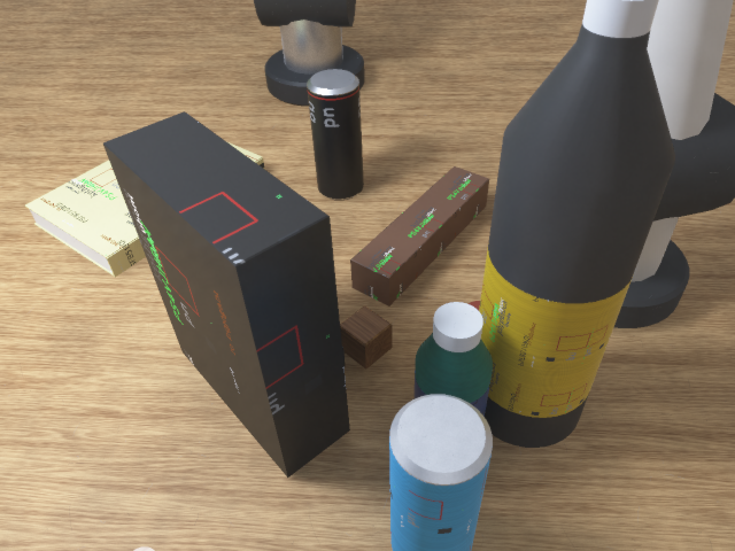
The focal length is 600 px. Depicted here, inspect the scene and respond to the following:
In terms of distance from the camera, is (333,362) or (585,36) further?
(333,362)

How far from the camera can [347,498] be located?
0.426m

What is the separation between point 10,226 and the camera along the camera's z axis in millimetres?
667

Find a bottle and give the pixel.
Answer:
[571,223]

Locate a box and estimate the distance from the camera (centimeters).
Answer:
(241, 281), 30.3 centimeters

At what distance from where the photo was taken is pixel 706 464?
436mm

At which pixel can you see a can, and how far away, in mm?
[337,133], 620 mm

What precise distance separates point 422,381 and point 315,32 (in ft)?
1.895

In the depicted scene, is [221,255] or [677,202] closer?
[221,255]

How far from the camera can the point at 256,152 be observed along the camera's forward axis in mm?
763

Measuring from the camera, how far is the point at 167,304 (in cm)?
47.7

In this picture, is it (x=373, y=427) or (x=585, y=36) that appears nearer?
(x=585, y=36)

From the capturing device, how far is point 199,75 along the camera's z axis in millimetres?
929

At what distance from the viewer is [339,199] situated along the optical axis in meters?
0.676

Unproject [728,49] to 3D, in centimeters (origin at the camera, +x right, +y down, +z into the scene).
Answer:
(55.8, -34.9, 93.3)

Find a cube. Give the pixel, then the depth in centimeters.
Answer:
(366, 336), 49.2 centimeters

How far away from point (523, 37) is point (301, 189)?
20.92 inches

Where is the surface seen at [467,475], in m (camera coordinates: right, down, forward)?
(0.049, 0.098, 0.295)

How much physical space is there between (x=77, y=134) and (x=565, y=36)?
76.4 centimetres

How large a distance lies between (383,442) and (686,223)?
41.0 cm

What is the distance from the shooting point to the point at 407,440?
12.09 inches
